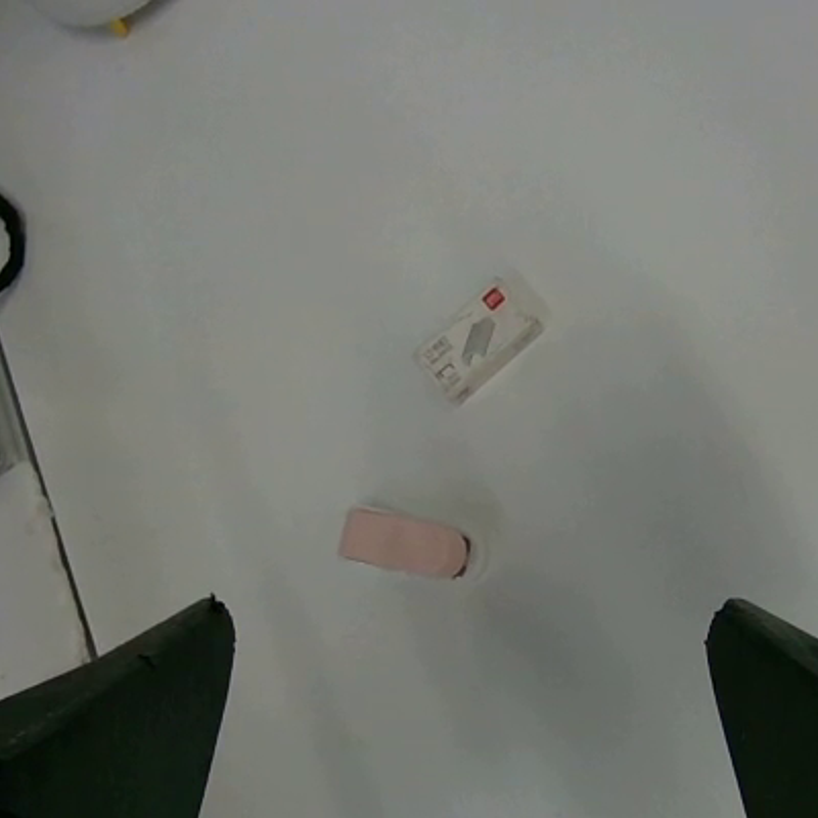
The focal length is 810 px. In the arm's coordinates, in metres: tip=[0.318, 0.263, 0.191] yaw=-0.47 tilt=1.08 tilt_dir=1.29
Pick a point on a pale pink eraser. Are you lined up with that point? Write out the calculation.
Pale pink eraser: at (385, 540)
Going straight down, the gripper lands at: (636, 636)
Gap right in the picture ≈ -0.101 m
Gap up in the picture ≈ 0.042 m
Picture right, in the arm's axes = (cos(yaw), sin(yaw)) = (cos(-0.47), sin(-0.47)) = (0.892, -0.453)
Picture up, in the arm's axes = (-sin(yaw), cos(yaw)) = (0.453, 0.892)
Move = gap right · picture right + gap up · picture up = -0.101 · (0.892, -0.453) + 0.042 · (0.453, 0.892) = (-0.071, 0.083) m
Target = tip + move = (0.318, 0.263) + (-0.071, 0.083) = (0.247, 0.346) m
Distance to move = √((-0.071)² + 0.083²) = 0.109 m
Lined up (within 0.02 m)? 0.109 ≥ 0.02, so no
